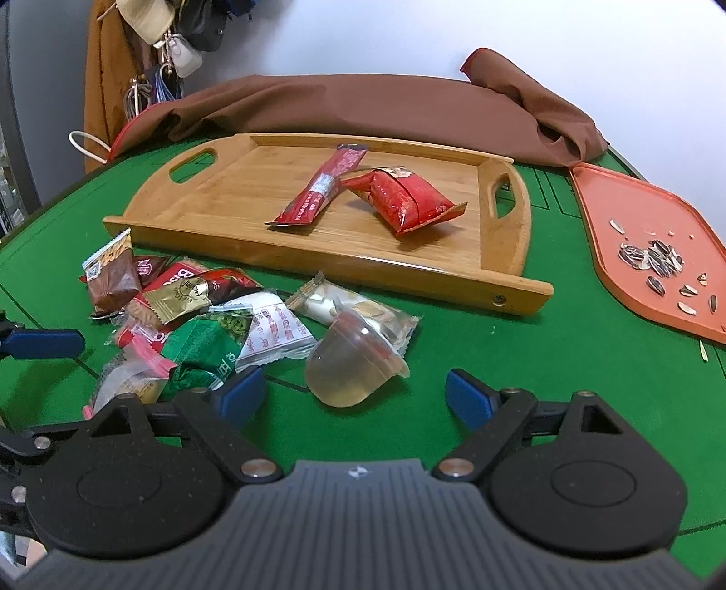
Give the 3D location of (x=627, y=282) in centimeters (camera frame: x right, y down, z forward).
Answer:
(22.6, -0.6, 21.9)

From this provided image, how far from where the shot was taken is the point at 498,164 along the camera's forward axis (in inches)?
12.62

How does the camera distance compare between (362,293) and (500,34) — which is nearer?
(362,293)

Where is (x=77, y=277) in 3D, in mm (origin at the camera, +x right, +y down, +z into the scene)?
(-260, -10, 233)

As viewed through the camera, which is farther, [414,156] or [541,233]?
[414,156]

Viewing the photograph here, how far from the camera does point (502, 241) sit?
219 millimetres

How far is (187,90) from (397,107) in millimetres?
1114

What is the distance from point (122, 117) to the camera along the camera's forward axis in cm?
78.7

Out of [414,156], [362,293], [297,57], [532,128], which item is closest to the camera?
[362,293]

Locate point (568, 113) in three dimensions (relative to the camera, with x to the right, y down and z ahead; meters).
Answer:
(0.363, -0.304, 0.445)

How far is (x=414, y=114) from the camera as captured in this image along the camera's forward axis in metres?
0.453

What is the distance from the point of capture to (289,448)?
0.452ft

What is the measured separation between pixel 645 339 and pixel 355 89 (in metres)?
0.510

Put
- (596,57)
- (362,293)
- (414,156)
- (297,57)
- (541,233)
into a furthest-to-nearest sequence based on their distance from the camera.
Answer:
(297,57) > (596,57) > (414,156) > (541,233) > (362,293)

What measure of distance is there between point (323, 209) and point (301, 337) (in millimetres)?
139

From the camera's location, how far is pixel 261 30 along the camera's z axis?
2.809 feet

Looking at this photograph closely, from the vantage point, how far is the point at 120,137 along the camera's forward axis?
0.471m

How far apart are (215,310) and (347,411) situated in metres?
0.088

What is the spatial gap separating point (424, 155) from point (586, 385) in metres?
0.318

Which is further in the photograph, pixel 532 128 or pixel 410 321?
pixel 532 128

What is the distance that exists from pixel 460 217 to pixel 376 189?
3.05 inches

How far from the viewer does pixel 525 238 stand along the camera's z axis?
204 mm

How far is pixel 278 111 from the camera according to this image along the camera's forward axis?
492 millimetres
